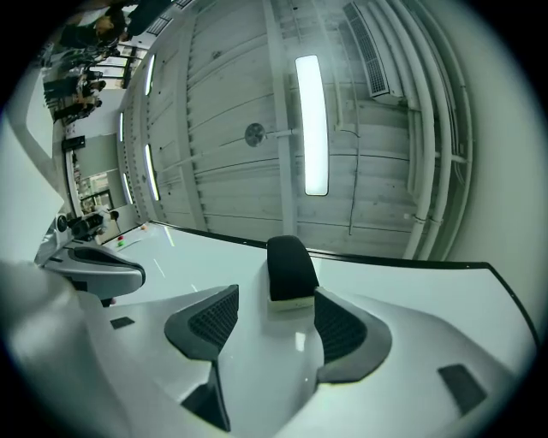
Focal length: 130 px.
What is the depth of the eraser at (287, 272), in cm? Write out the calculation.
Physical span ≈ 5.1 cm
Endpoints: (268, 273), (314, 271)
Apparent span = √((314 − 268)² + (273 − 271)²) = 46 px
Distance from the camera = focal length × physical span ÷ apparent span = 130 × 5.1 ÷ 46 = 14.4 cm
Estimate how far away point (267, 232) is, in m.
1.778
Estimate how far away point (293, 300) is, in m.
0.117
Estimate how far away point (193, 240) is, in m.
0.297
